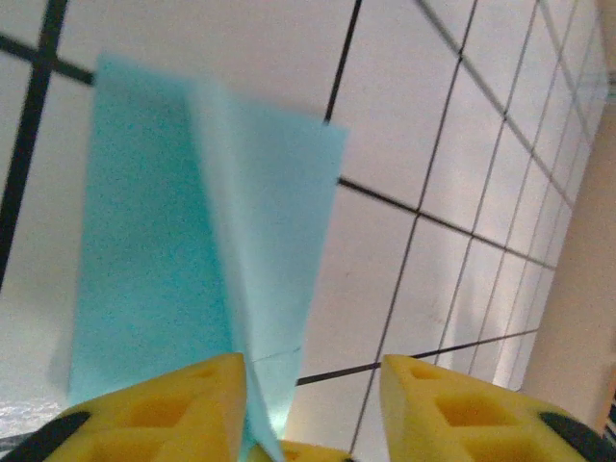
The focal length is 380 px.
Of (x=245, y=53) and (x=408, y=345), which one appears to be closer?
(x=245, y=53)

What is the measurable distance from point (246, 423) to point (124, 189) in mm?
107

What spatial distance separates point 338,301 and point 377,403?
0.340ft

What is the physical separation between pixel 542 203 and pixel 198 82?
1.516 feet

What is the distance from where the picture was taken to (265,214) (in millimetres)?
149

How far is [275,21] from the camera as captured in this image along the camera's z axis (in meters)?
0.134

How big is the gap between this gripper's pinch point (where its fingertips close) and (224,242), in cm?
6.3

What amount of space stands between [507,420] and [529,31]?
0.344 m

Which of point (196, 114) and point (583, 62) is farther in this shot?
point (583, 62)

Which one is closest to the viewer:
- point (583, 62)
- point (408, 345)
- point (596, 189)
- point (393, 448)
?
point (393, 448)

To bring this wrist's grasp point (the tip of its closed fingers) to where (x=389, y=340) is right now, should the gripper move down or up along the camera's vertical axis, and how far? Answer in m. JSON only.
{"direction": "down", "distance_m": 0.035}

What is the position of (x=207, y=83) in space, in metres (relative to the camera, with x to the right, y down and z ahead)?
(-0.031, -0.048, 0.121)

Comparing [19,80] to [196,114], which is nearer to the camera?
[19,80]

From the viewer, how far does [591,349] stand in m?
0.605

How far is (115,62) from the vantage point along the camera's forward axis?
0.101m

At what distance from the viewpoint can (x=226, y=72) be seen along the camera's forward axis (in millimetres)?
124

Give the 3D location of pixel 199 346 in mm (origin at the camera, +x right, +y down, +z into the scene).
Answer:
(-39, 42, 141)

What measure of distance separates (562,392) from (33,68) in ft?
2.561

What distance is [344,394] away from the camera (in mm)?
221

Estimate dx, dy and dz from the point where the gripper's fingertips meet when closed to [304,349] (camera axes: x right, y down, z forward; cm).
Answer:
(-0.2, 2.3, 9.2)

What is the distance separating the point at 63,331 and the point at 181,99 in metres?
0.075

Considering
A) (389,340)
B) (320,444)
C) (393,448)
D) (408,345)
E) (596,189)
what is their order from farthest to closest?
(596,189) > (408,345) > (389,340) > (320,444) > (393,448)

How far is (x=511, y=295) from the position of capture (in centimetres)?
44.3

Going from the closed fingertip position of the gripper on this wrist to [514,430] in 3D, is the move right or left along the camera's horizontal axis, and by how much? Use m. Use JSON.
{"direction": "right", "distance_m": 0.031}

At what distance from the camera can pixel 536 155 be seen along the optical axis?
39.4 cm

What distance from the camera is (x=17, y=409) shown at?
0.102m

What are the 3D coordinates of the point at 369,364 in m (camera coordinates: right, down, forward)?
(0.039, 0.081, 0.235)
